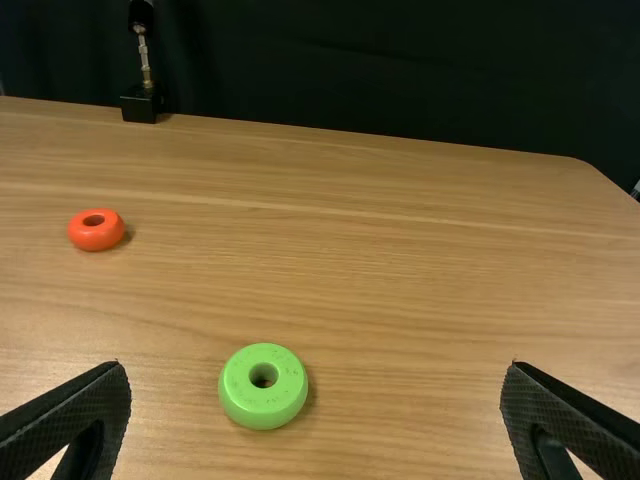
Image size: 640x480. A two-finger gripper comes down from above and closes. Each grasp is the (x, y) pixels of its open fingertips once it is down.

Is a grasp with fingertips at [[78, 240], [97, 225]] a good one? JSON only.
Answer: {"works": false, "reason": "too_narrow"}

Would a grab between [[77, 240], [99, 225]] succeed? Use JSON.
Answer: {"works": false, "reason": "too_narrow"}

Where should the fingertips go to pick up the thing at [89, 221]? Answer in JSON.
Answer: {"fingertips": [[55, 245], [137, 227]]}

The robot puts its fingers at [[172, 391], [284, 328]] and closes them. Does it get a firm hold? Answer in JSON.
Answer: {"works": false, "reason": "slips"}

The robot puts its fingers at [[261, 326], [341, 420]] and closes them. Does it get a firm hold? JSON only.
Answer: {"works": false, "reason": "slips"}

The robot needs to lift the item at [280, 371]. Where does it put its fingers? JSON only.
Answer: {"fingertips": [[201, 391], [323, 394]]}

